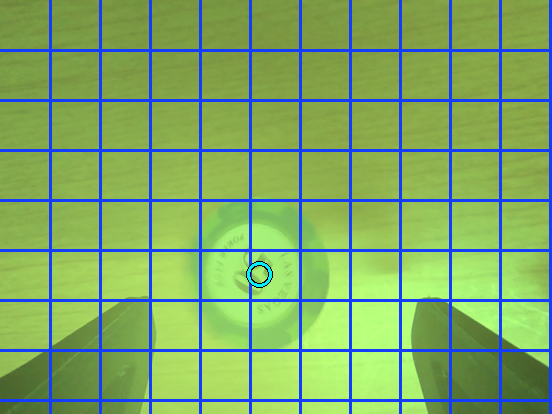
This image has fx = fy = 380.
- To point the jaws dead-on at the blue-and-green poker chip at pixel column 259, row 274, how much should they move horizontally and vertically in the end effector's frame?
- I'd say 0.3 inches to the left and 0.3 inches up.
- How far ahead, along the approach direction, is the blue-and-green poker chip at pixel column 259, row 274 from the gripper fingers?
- 0.3 inches in the pointing direction.
